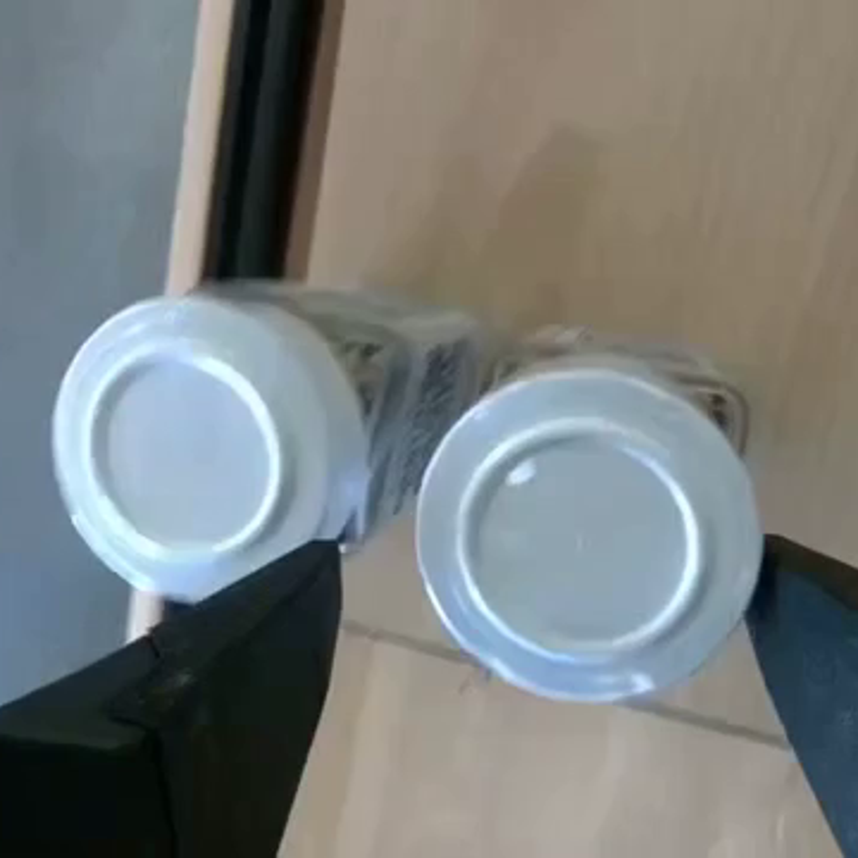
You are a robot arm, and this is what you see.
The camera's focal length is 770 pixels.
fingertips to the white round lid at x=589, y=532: 1.4 cm
